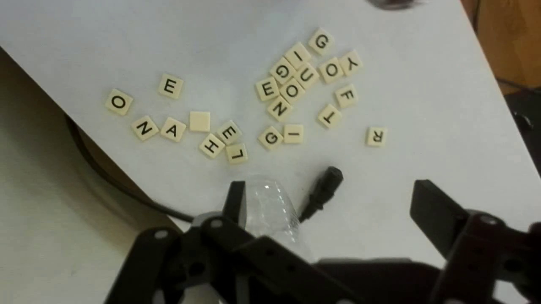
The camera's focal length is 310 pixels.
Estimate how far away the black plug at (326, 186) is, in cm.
34.1
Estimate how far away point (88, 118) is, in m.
0.283
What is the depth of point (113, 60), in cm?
27.3
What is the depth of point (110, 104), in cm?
28.0
